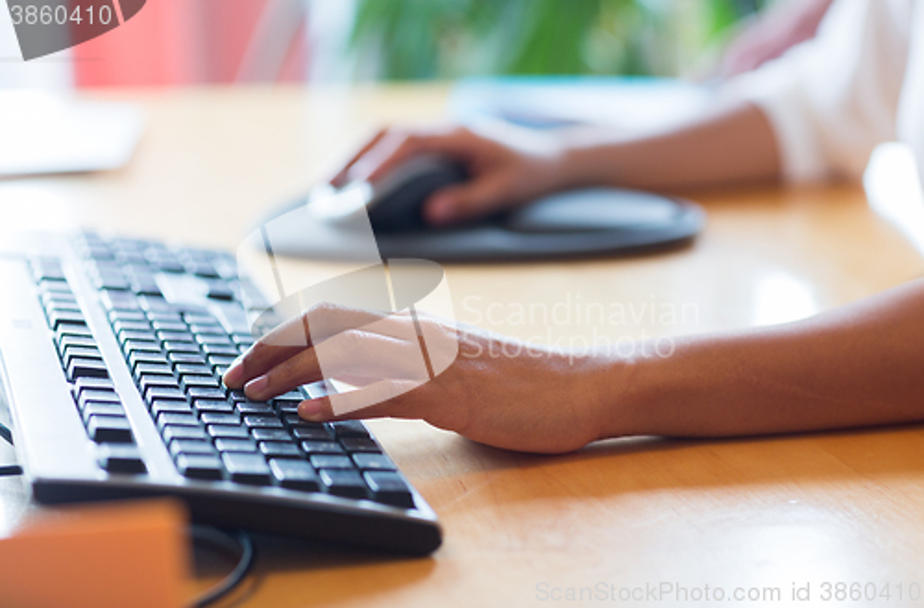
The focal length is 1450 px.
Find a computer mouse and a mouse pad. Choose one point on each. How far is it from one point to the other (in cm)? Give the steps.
Computer mouse: at (389, 194), depth: about 86.7 cm
Mouse pad: at (510, 230), depth: about 87.6 cm
Offset in the image plane: about 7.6 cm
Depth offset = 87.6 - 86.7 = 0.9 cm
Distance = sqrt(offset in the image plane^2 + depth offset^2) = sqrt(7.6^2 + 0.9^2) = 7.7 cm
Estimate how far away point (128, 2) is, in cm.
77.4
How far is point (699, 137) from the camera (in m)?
0.993
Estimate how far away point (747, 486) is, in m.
0.602
